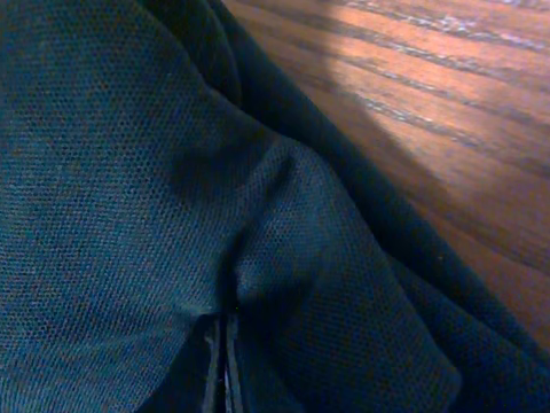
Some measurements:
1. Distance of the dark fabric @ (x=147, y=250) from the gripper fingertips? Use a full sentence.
The distance from the fingertips to the dark fabric @ (x=147, y=250) is 3 cm.
